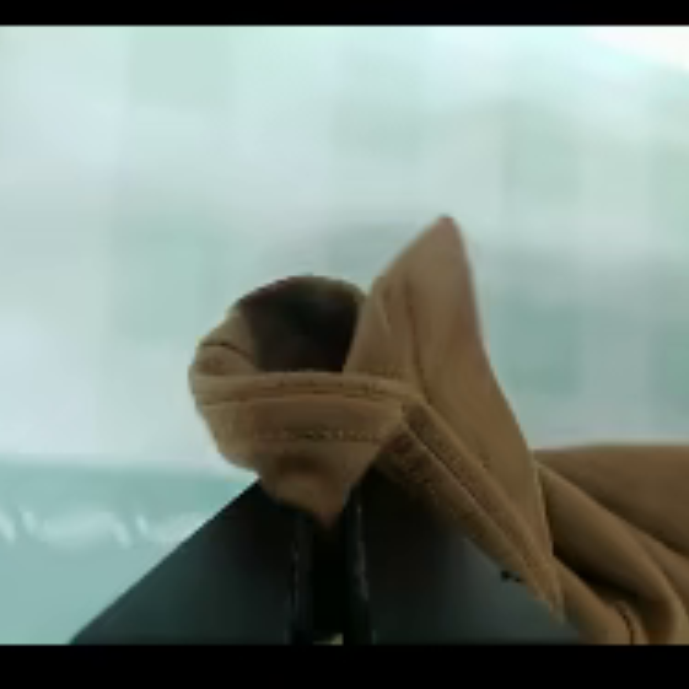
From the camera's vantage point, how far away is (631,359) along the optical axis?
0.39 m

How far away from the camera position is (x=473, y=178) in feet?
1.20

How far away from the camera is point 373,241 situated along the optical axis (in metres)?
0.34

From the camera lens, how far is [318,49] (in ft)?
1.12

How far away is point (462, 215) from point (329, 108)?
0.07 m

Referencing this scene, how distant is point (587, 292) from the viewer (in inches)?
14.99

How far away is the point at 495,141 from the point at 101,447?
0.669 feet

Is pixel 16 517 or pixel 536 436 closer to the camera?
pixel 16 517

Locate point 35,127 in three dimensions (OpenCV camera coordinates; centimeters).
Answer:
(-10.2, -7.2, 29.2)

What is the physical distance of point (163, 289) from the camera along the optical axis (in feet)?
0.99

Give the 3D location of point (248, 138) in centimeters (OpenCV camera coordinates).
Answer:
(-3.5, -7.6, 32.4)

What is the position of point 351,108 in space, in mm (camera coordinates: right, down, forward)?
(3, -92, 344)

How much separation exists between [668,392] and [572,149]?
4.54 inches

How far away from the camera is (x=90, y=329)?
289 mm

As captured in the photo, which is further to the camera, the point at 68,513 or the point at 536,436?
the point at 536,436

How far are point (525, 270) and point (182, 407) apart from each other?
156 millimetres

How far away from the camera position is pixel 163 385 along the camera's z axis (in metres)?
0.30

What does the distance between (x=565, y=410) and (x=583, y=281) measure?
2.27 inches

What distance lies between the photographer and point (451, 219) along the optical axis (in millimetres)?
355

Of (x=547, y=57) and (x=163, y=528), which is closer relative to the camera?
(x=163, y=528)

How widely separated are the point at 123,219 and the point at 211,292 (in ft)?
0.13
